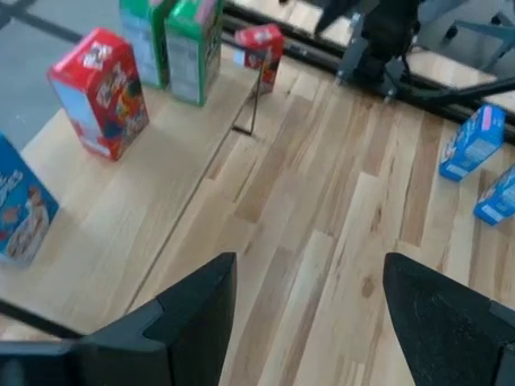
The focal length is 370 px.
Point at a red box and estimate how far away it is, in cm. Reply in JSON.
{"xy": [94, 75], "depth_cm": 33.0}
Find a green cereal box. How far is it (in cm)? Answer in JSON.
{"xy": [195, 17], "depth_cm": 37.7}
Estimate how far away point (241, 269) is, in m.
0.55
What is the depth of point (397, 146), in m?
0.70
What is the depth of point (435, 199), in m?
0.66
